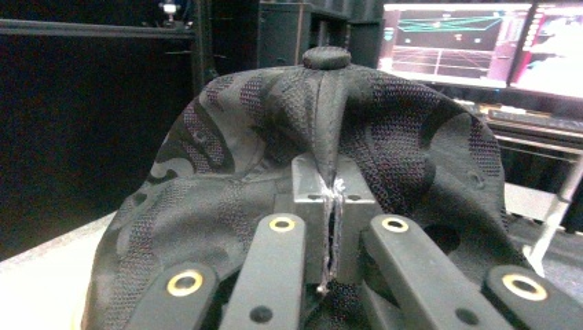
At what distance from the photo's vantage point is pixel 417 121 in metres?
0.122

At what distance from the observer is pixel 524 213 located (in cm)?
150.7

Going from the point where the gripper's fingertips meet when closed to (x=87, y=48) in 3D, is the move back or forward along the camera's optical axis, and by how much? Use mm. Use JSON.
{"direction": "forward", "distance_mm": 989}

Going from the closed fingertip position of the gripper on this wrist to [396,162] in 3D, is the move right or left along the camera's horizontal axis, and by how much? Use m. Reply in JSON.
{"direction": "right", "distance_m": 0.032}

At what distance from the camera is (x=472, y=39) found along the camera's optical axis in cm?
135.2

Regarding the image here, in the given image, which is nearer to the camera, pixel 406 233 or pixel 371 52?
pixel 406 233

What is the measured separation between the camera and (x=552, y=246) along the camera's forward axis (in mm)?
1684

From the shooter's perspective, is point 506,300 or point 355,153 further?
point 355,153

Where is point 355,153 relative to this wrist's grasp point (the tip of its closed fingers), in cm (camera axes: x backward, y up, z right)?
(-0.7, 1.1, 1.7)

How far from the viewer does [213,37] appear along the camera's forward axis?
153.2 cm

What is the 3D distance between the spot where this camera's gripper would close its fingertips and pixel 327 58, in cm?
5.2

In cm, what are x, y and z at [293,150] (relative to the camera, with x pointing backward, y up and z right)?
(-12.5, 0.6, 0.1)

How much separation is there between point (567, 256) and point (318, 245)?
2.192m

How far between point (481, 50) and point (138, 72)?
1543mm

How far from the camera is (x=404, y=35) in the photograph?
4.825 feet

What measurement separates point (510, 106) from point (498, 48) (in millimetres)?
289

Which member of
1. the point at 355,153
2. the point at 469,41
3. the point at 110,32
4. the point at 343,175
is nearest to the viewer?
the point at 343,175

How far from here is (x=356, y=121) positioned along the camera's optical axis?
11.7 centimetres

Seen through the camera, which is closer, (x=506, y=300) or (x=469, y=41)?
(x=506, y=300)

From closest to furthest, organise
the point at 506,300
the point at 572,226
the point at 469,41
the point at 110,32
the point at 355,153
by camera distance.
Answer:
the point at 506,300 → the point at 355,153 → the point at 110,32 → the point at 469,41 → the point at 572,226

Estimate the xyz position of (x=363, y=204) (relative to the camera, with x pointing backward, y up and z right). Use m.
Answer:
(-0.082, -0.011, 0.020)

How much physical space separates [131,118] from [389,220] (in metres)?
1.479

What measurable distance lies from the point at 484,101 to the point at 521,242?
0.842 m

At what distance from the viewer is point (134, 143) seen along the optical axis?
1386 millimetres

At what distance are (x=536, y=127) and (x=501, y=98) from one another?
0.433 m

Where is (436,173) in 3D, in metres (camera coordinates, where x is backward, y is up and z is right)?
(-0.113, -0.004, 0.055)

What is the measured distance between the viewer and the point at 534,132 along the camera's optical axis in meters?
1.053
